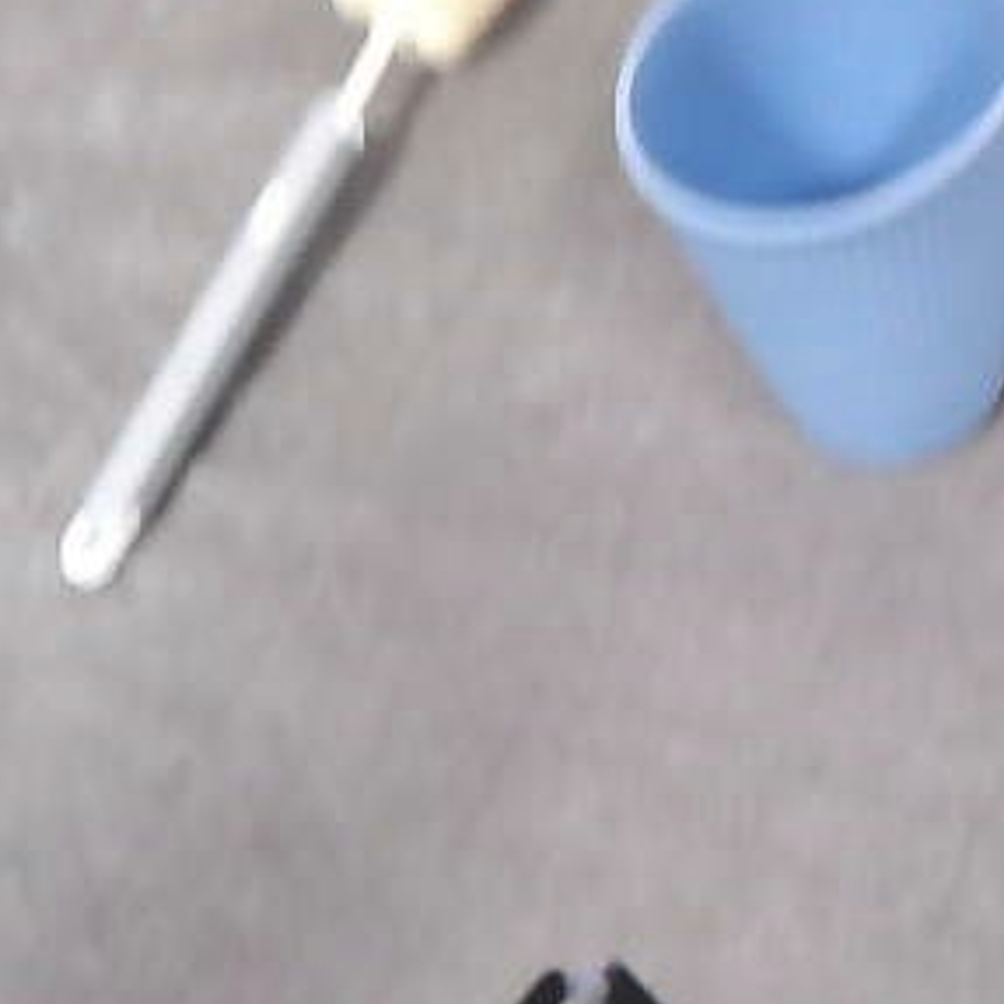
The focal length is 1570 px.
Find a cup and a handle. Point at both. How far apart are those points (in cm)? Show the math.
Cup: pixel (820, 99), depth ~ 35.1 cm
Handle: pixel (166, 428), depth ~ 45.7 cm
Offset across the image ~ 18.2 cm
Depth offset = 45.7 - 35.1 = 10.6 cm
Total distance = sqrt(offset across the image**2 + depth offset**2) = sqrt(18.2**2 + 10.6**2) = 21.1 cm
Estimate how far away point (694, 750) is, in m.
0.375
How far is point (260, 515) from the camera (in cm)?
44.4
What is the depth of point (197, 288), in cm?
48.7
